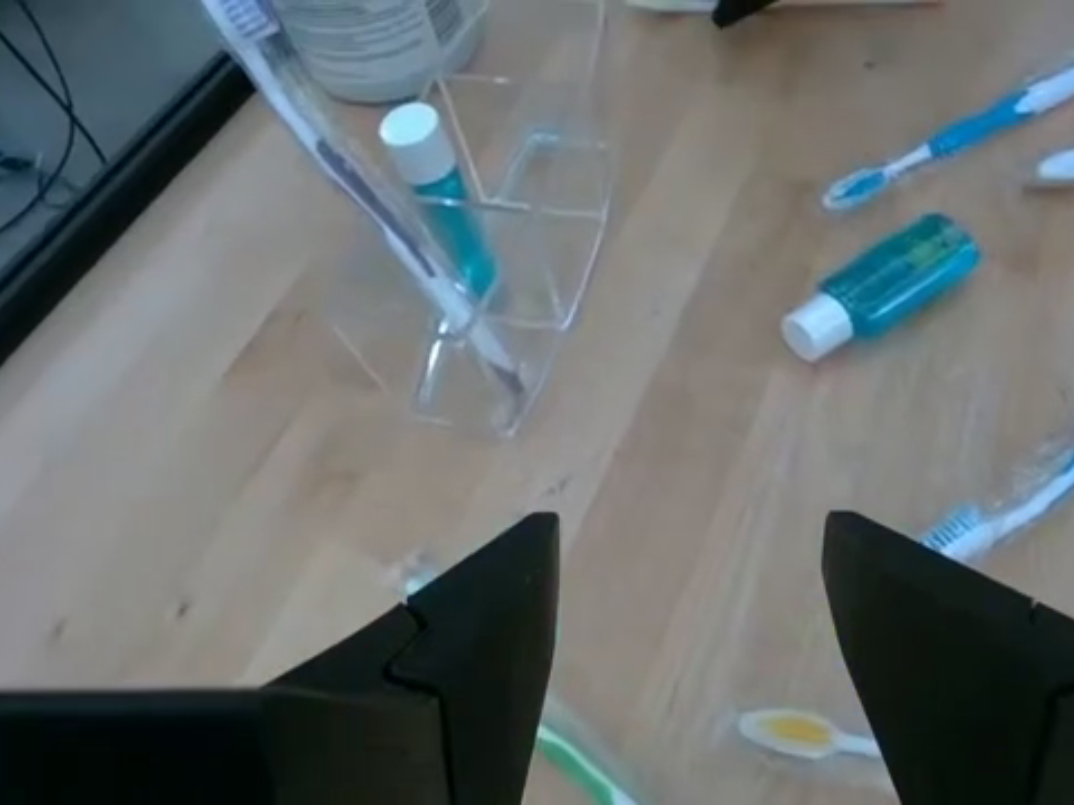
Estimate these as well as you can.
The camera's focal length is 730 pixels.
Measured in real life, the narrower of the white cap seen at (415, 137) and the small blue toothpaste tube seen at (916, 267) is the white cap.
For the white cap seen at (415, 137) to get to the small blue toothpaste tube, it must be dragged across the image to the right.
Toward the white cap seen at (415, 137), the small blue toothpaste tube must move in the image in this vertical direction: up.
